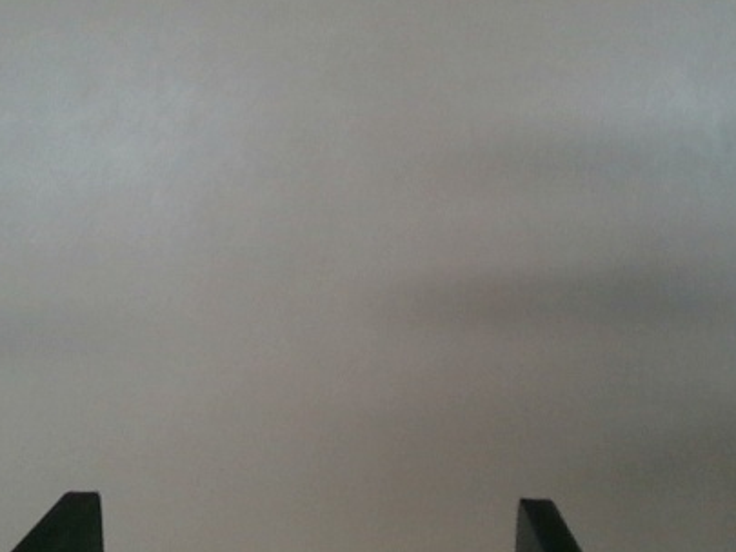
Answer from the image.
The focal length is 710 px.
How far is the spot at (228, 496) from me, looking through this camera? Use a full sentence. Judging by eye, the spot at (228, 496) is 0.49 m from the camera.
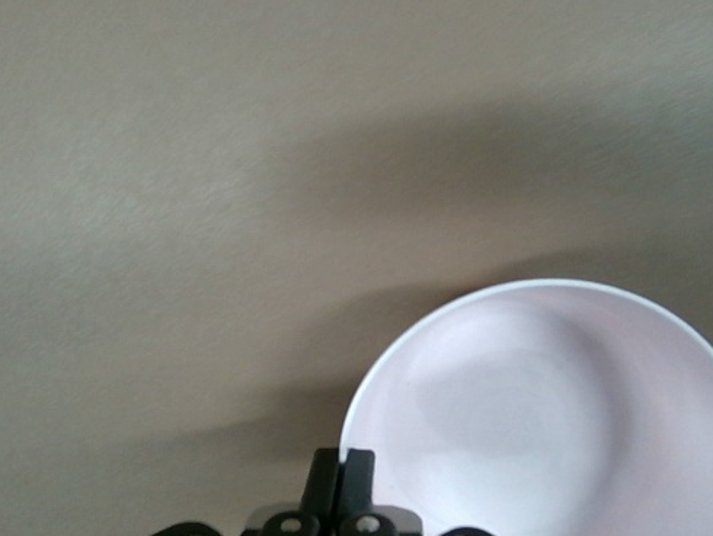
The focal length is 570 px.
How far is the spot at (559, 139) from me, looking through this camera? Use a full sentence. Judging by eye, the spot at (559, 139) is 0.18 m from the camera.
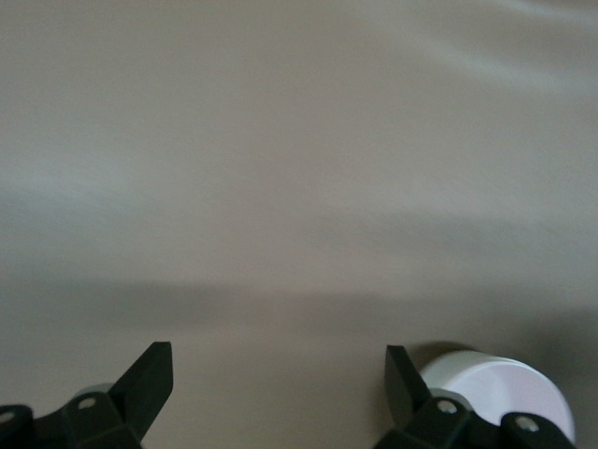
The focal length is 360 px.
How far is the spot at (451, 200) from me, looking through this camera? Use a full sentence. Judging by eye, the spot at (451, 200) is 0.30 m from the camera.
